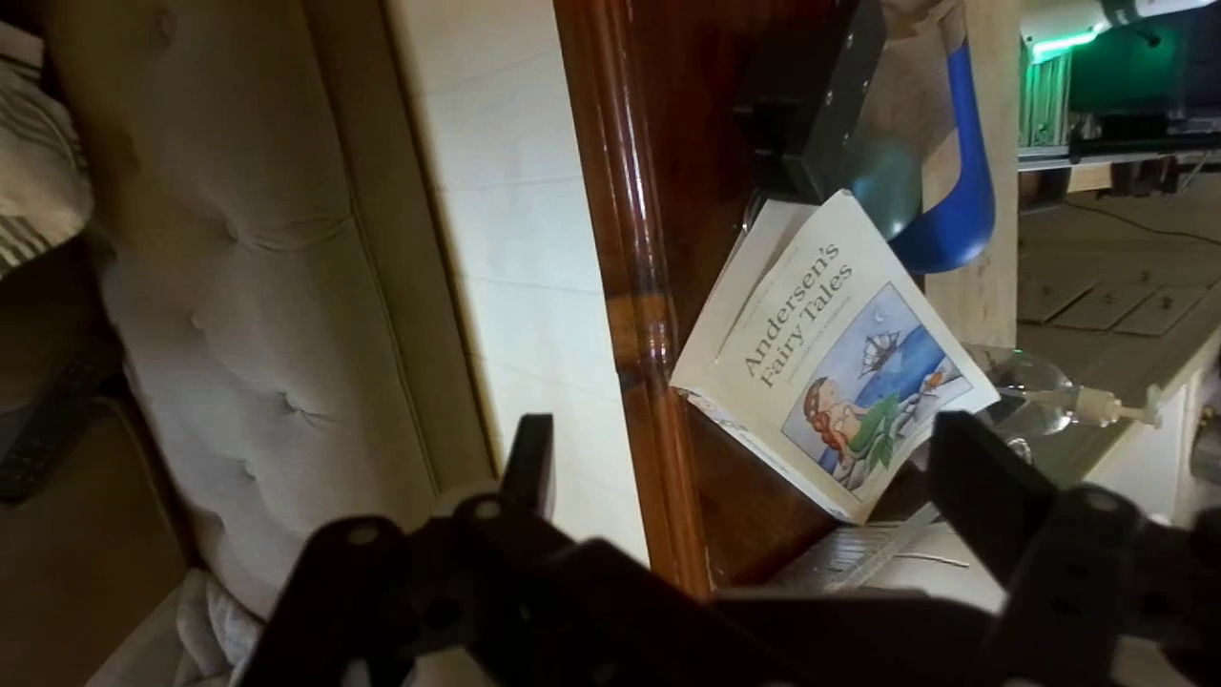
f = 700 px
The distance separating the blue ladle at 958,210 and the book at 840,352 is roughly 12.3 centimeters.
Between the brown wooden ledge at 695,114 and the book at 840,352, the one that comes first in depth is the brown wooden ledge.
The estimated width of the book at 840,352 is 13.6 centimeters.
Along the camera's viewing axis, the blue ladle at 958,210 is 42.5 centimeters out.
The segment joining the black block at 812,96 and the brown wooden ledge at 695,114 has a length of 5.5 centimeters.
